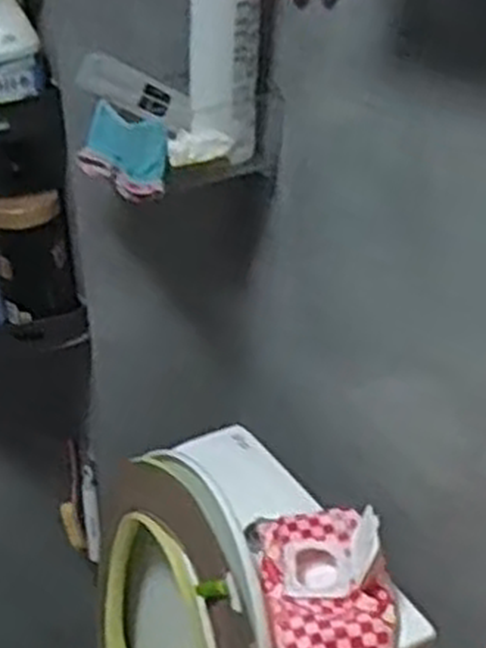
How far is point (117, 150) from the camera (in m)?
0.956
